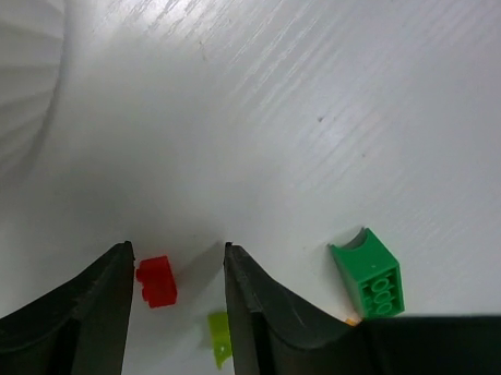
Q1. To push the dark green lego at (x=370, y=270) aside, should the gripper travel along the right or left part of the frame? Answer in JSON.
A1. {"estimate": "right"}

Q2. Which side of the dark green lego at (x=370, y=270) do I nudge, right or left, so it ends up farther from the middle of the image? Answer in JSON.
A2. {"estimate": "left"}

